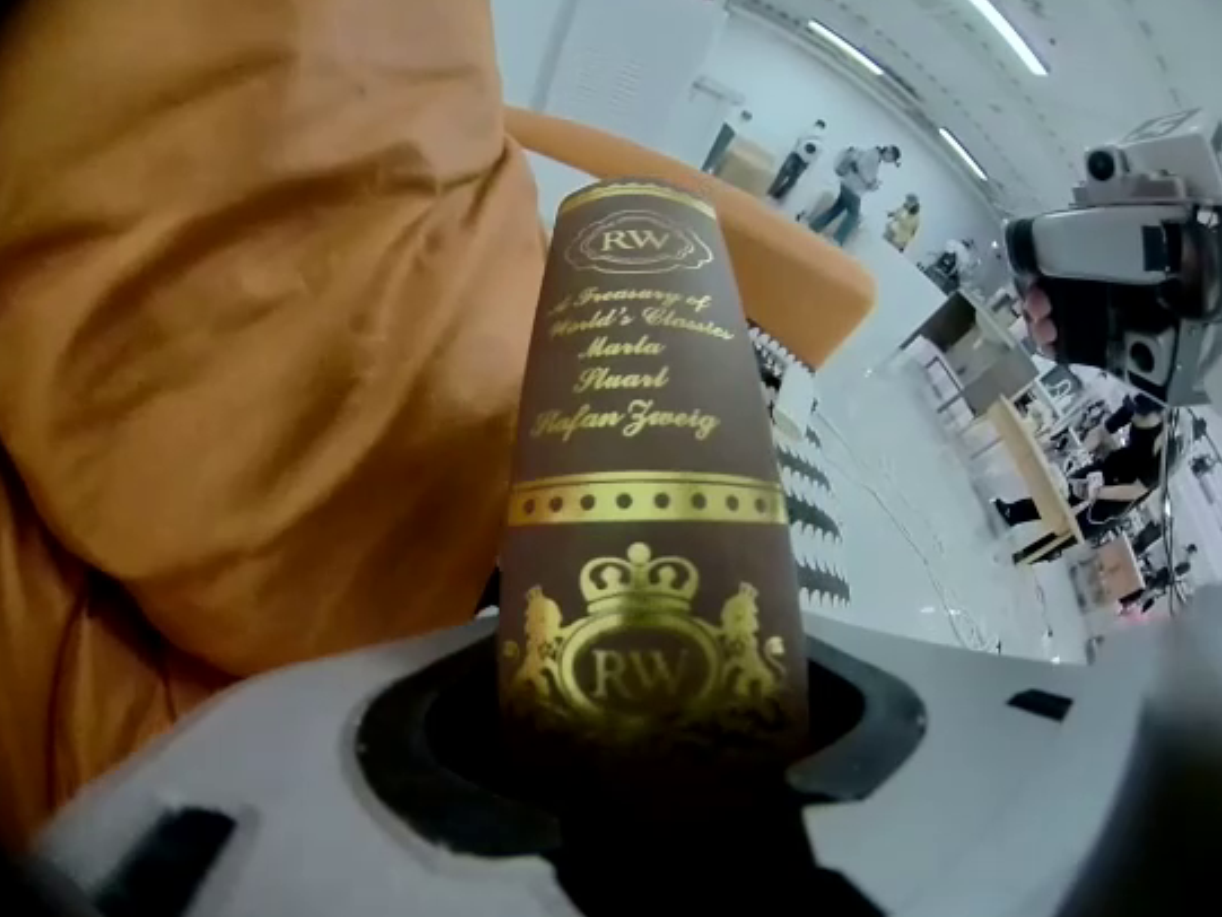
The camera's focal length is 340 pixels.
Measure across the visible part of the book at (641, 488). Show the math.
Physical size ~ 6.5 cm
Endpoints: (509, 498), (779, 478)
Apparent size = sqrt((779 - 509)**2 + (498 - 478)**2) = 271 px
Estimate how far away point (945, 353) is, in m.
2.375
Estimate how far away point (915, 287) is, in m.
2.384
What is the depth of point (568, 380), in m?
0.083
